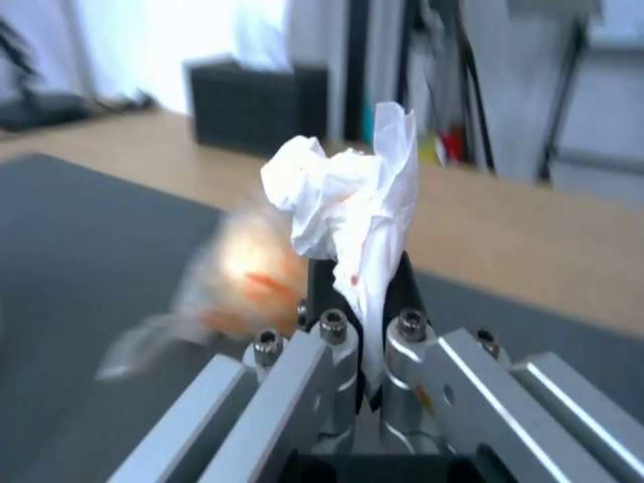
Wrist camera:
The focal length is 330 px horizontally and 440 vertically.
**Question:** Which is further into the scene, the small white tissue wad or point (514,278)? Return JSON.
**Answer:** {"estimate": "point (514,278)"}

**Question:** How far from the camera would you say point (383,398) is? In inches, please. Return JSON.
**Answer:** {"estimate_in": 3.9}

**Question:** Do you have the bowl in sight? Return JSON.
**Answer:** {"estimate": false}

